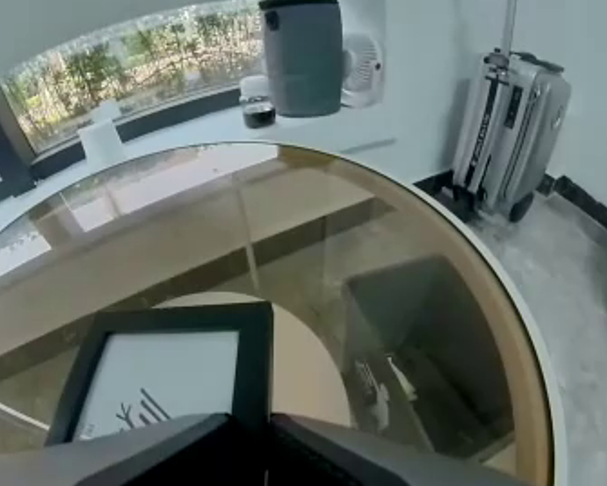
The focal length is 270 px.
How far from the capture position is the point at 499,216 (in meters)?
0.87

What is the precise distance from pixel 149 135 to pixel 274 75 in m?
0.36

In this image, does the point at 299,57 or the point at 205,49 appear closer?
the point at 299,57

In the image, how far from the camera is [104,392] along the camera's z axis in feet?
0.31

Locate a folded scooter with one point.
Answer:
(508,127)

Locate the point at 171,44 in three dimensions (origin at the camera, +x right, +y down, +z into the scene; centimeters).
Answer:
(-34.4, -57.9, 64.2)

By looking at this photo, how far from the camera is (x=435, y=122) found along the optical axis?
835mm

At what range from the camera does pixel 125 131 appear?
2.042ft

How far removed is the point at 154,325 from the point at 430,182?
3.524ft

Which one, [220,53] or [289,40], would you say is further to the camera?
[220,53]

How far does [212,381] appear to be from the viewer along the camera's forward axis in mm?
104

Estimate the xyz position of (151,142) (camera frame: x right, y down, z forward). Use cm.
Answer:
(-37.2, -26.6, 61.1)

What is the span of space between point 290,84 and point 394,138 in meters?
0.35

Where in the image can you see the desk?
(430, 274)

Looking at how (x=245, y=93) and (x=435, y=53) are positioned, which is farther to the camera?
(x=435, y=53)

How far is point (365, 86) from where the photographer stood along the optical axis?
2.056ft

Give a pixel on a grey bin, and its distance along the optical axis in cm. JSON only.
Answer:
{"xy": [301, 55], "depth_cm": 53.6}

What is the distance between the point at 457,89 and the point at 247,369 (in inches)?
40.27

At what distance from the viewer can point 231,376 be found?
10.6cm

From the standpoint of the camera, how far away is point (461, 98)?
835 mm
